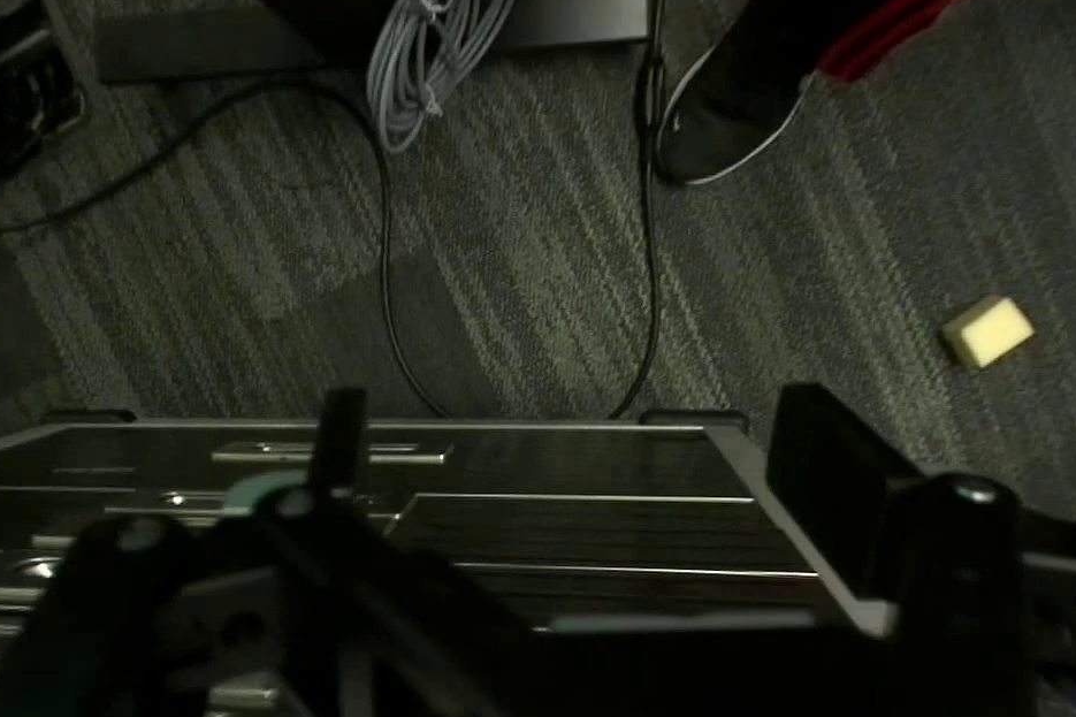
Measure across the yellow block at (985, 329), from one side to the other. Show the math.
True size ≈ 6.0 cm
Opposite edges: (970, 307), (1003, 355)
Size in pixels = √((1003 - 970)² + (355 - 307)²) = 58 px
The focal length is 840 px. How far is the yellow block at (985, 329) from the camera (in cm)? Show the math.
Depth = focal length × true size / size in pixels = 840 × 6.0 / 58 = 86.9 cm
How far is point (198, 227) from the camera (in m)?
1.05
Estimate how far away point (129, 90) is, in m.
1.04
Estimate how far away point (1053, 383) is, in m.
0.92
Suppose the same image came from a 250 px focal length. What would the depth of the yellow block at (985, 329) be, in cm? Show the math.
Depth = focal length × true size / size in pixels = 250 × 6.0 / 58 = 25.9 cm
